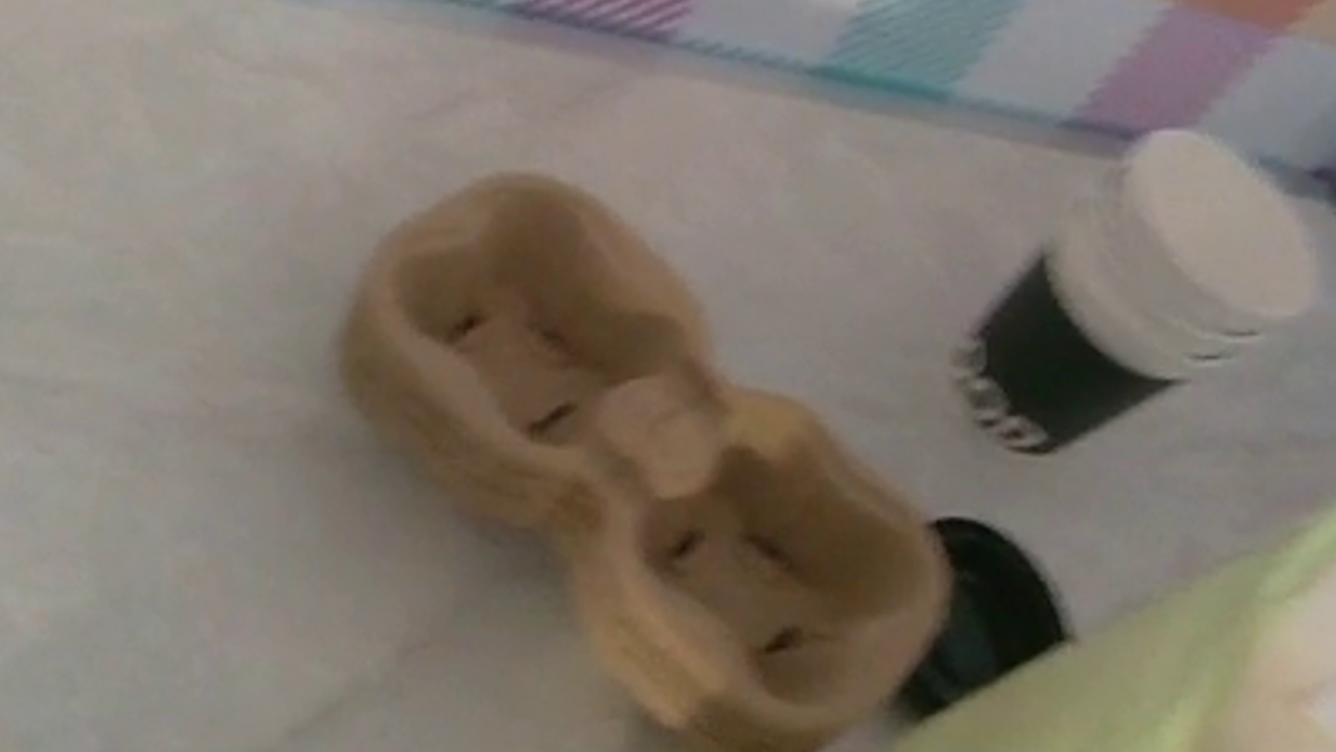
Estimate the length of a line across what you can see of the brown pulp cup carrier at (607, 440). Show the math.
True span: about 21.2 cm
Edge pixels: (396, 231), (878, 707)
Span in pixels = sqrt((878 - 396)^2 + (707 - 231)^2) = 677 px
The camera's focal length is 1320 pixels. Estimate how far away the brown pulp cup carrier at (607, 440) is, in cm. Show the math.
Depth = focal length * true span / span in pixels = 1320 * 21.2 / 677 = 41.3 cm
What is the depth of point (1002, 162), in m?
0.714
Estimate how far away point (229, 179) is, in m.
0.512
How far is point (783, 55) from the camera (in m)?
0.705
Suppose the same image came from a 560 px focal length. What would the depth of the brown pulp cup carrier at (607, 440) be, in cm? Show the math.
Depth = focal length * true span / span in pixels = 560 * 21.2 / 677 = 17.5 cm
